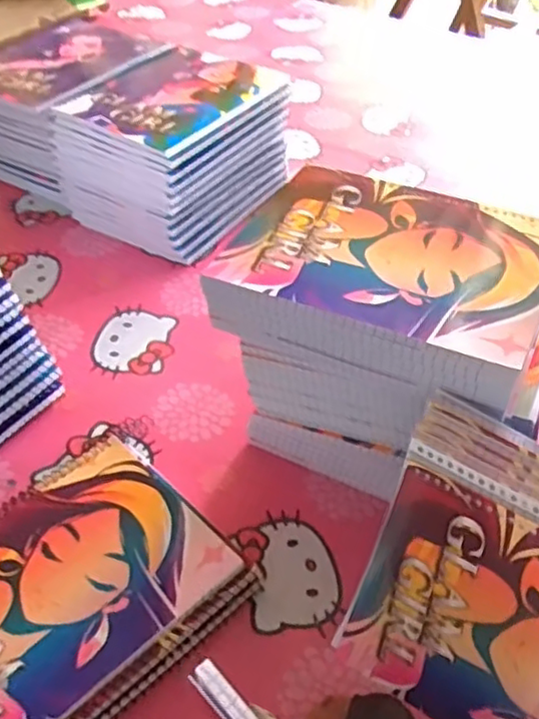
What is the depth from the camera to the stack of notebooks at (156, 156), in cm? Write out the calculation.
Opposite edges: (55, 156), (286, 156)
Actual size across the view ≈ 24.9 cm
Apparent size = 286 - 55 = 231 px
Focal length ≈ 660 px
Depth = focal length · actual size / apparent size = 660 · 24.9 / 231 = 71.1 cm
